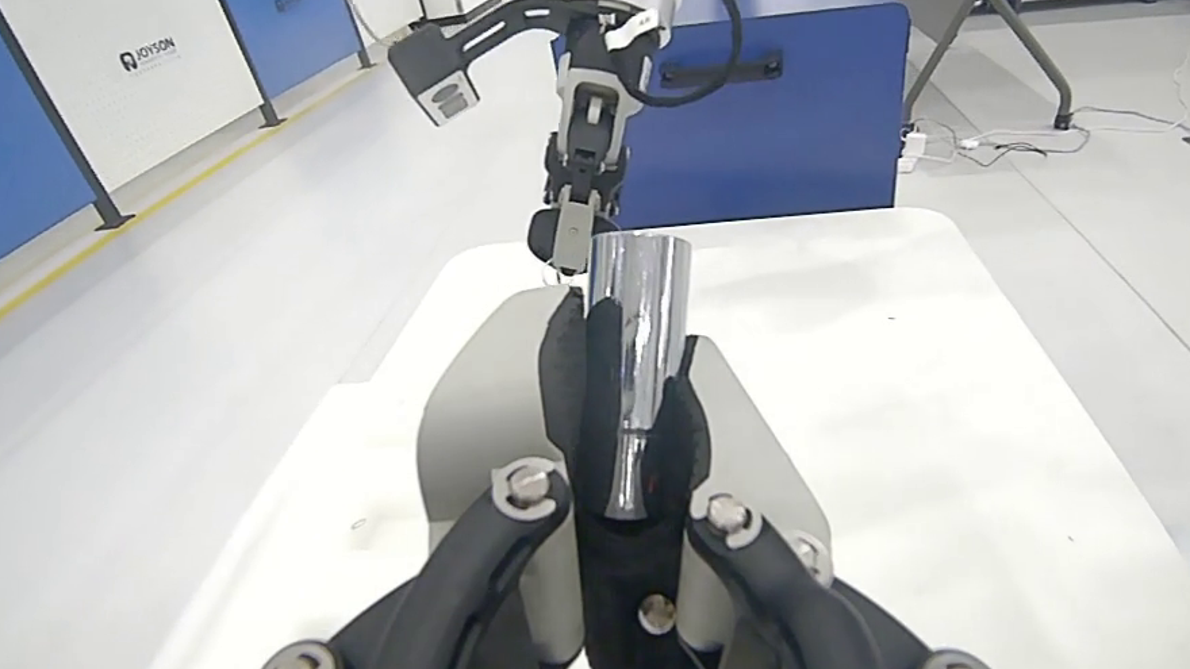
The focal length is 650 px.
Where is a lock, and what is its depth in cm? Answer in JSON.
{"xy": [637, 300], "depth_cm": 12.3}
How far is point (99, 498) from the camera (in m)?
1.477
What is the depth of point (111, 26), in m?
3.037
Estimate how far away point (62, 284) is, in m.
2.549
